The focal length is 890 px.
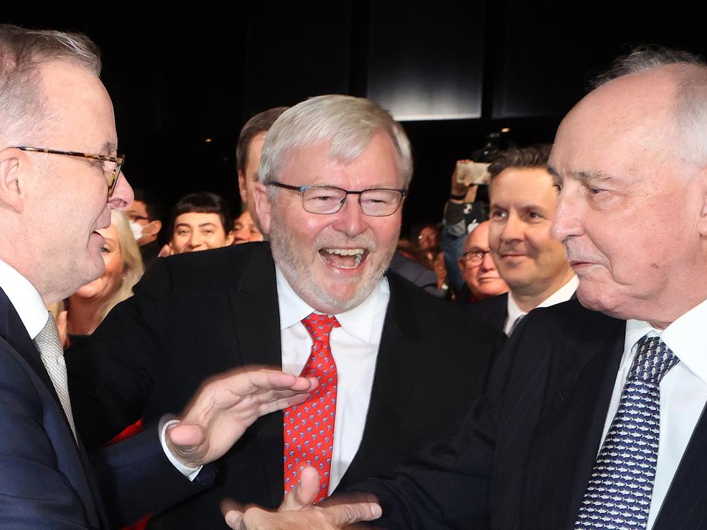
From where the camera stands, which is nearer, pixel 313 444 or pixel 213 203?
pixel 313 444

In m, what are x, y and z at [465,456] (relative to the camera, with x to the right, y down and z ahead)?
(0.25, 0.43, 2.02)

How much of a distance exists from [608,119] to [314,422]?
3.31 ft

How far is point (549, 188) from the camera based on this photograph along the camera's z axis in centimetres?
337

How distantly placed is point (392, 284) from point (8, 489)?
4.83 ft

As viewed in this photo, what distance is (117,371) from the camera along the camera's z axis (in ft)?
7.43

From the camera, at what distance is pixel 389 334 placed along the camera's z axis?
7.65 feet

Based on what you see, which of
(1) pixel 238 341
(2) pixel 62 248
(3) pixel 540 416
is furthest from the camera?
(1) pixel 238 341

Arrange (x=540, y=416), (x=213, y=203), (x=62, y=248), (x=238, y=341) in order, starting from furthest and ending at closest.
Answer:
(x=213, y=203)
(x=238, y=341)
(x=540, y=416)
(x=62, y=248)

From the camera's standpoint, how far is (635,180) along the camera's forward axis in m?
1.71

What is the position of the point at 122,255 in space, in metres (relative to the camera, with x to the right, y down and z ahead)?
(-1.01, -0.04, 3.90)

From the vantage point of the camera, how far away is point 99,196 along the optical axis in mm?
1615

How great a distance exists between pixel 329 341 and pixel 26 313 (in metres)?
1.01

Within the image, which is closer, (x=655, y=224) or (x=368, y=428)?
(x=655, y=224)

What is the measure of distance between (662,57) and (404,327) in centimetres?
92

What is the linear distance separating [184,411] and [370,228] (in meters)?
0.70

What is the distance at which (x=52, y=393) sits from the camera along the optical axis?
1343 millimetres

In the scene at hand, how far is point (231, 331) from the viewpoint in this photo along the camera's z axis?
7.55 ft

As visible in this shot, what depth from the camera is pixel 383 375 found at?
2253mm

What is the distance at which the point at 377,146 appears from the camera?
7.86 ft

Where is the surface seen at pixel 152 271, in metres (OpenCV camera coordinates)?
(-0.55, 0.02, 2.45)

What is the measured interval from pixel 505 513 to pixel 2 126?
1.21 metres

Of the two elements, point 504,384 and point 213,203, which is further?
point 213,203
